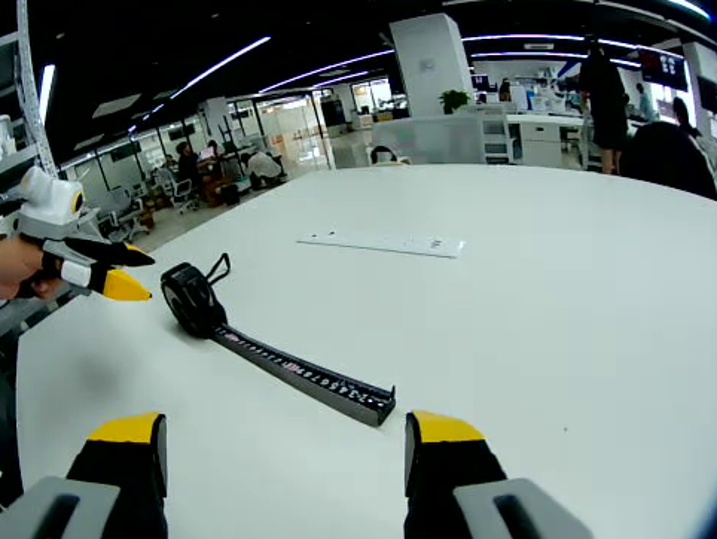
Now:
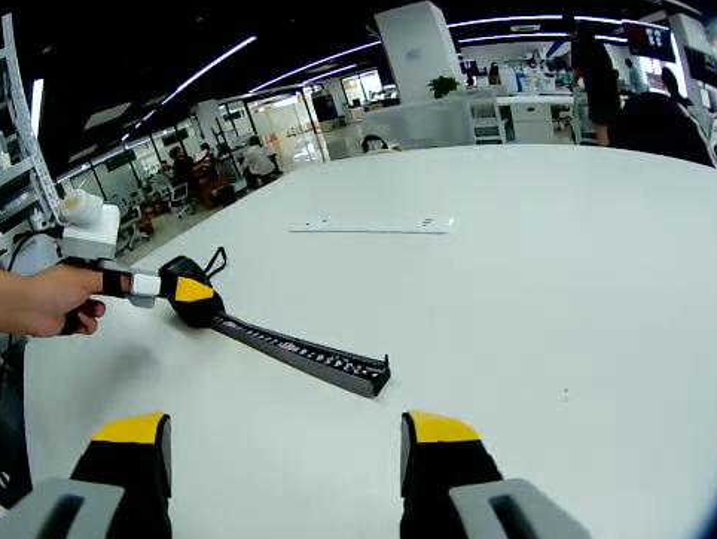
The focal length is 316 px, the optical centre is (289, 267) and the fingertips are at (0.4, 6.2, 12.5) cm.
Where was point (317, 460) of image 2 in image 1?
[319, 485]
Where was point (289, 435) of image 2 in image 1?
[290, 458]
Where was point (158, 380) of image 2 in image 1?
[157, 388]
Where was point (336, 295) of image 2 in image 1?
[342, 315]
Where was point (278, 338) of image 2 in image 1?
[282, 357]
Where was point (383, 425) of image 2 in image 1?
[386, 454]
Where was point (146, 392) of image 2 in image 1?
[145, 398]
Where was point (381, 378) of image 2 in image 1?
[386, 408]
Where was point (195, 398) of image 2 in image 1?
[194, 409]
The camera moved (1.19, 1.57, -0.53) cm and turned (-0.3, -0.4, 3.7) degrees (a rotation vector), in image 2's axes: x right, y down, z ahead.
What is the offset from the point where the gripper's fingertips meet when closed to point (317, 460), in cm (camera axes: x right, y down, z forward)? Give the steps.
Match in image 1: (319, 485)
Lens distortion: too large to triangulate
Estimated depth ≈ 18.3 cm
Right of the camera ≈ 1.9 cm
Down from the camera ≈ 13.0 cm
Offset = (right, down, depth) - fingertips = (1.9, 13.0, 18.3) - (0.4, 6.2, 12.5) = (1.5, 6.8, 5.8) cm
Would closing now pinch that exact spot? no
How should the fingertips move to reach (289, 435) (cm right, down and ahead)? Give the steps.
Match in image 1: (290, 458)
Lens distortion: too large to triangulate
Estimated depth ≈ 21.0 cm
Right of the camera ≈ 0.0 cm
Down from the camera ≈ 12.4 cm
Offset = (right, down, depth) - fingertips = (0.0, 12.4, 21.0) - (0.4, 6.2, 12.5) = (-0.4, 6.2, 8.5) cm
Would closing now pinch that exact spot? no
